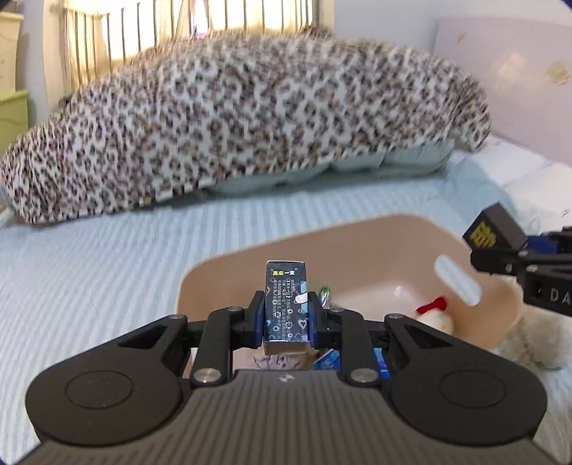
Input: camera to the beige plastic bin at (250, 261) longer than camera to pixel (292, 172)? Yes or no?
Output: No.
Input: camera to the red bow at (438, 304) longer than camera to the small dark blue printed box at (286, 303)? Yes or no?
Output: Yes.
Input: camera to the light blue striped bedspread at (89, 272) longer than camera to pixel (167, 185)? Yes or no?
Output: No.
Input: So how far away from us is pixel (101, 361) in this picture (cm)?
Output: 5.5 centimeters.
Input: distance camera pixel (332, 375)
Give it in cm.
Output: 6.1 centimeters.
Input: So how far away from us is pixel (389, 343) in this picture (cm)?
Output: 8.5 centimeters.
